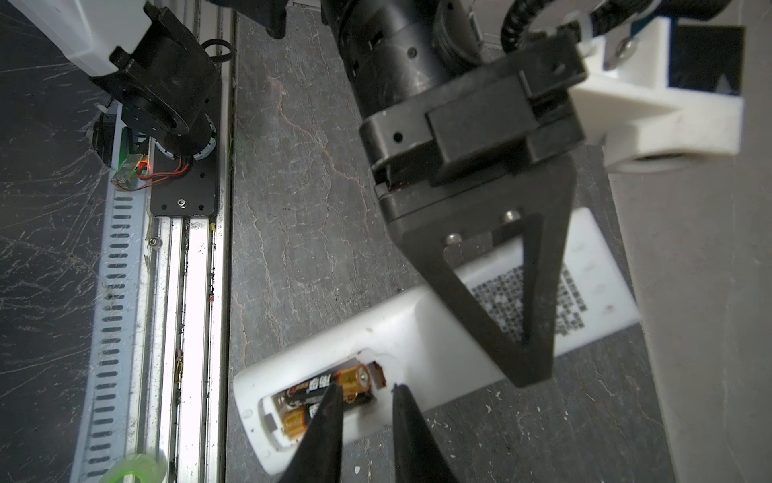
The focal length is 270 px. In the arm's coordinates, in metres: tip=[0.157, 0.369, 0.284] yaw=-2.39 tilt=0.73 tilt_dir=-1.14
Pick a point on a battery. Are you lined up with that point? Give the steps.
Battery: at (352, 378)
Going straight down, the gripper lands at: (350, 378)
Error right in the picture ~ 0.001 m
Error up in the picture ~ 0.001 m
Picture right, in the arm's axes = (cos(yaw), sin(yaw)) = (cos(-2.39), sin(-2.39)) = (-0.731, -0.683)
Picture up, in the arm's axes = (-sin(yaw), cos(yaw)) = (0.683, -0.731)
Move = error right * picture right + error up * picture up = 0.001 * (-0.731, -0.683) + 0.001 * (0.683, -0.731) = (0.000, -0.001) m
New position = tip + move = (0.157, 0.369) + (0.000, -0.001) = (0.157, 0.368) m
Length of the move = sqrt(0.000**2 + (-0.001)**2) = 0.001 m
Lined up (within 0.02 m)? 0.001 < 0.02, so yes
